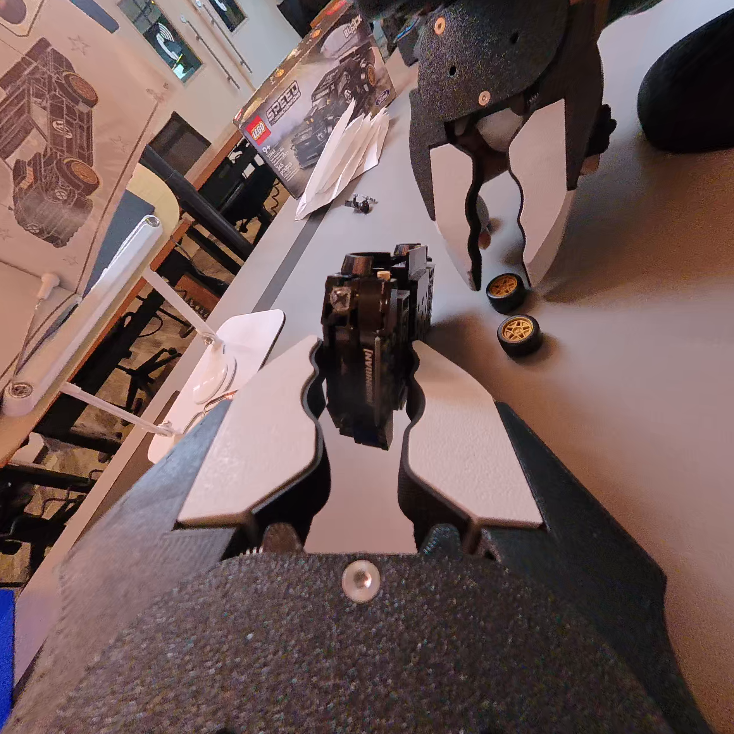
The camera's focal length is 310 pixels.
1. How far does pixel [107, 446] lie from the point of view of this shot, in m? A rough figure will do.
The camera is separated from pixel [107, 446] by 1.62 m.
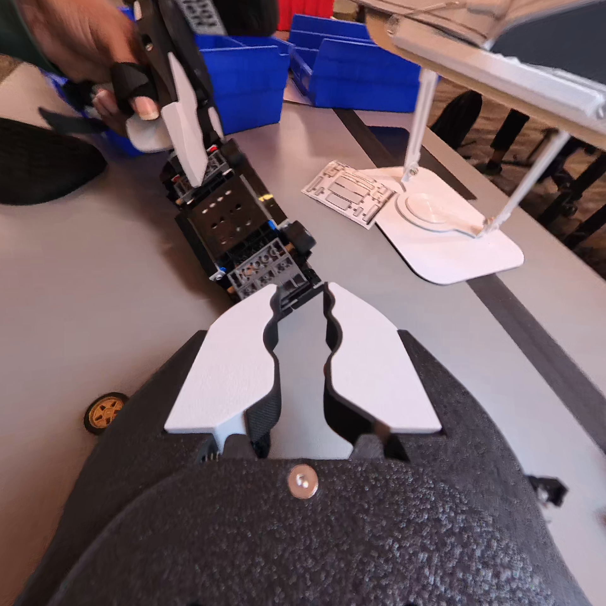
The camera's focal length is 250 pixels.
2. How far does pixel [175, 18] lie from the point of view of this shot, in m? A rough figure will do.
The camera is separated from pixel [175, 18] by 0.20 m.
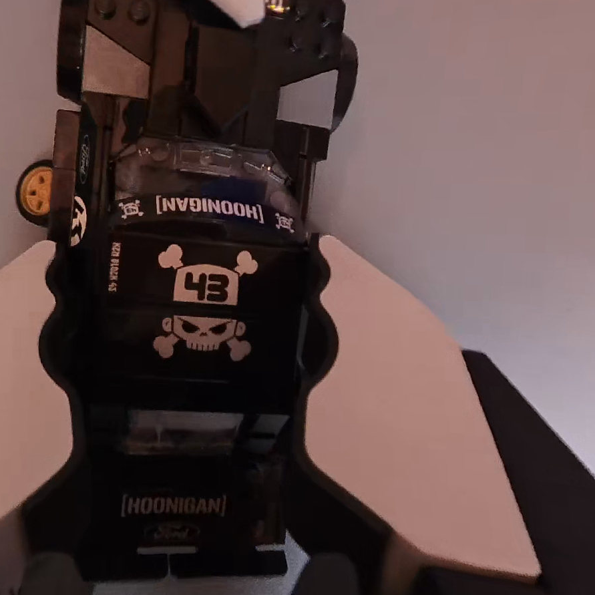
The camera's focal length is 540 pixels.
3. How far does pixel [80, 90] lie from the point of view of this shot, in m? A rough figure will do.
The camera is separated from pixel [80, 90] by 0.12 m.
